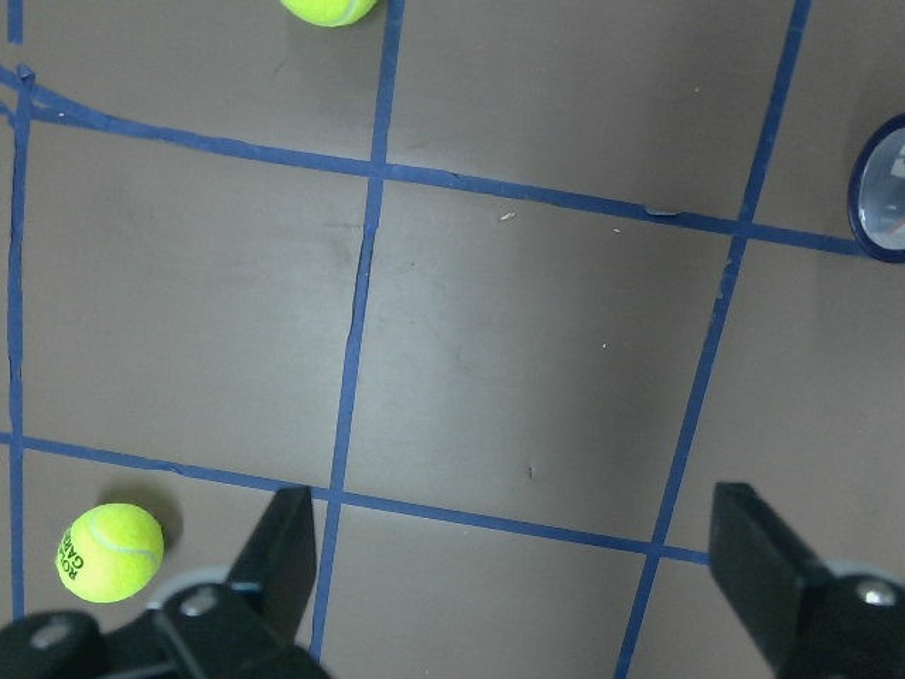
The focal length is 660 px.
1. How much more must the gripper move forward for its fingers to be level with the yellow-green tennis ball seen at column 111, row 550?
9.9 inches.
2. Quick one: lateral offset from the jaws to the yellow-green tennis ball seen at column 111, row 550?
My estimate is 10.0 inches left.
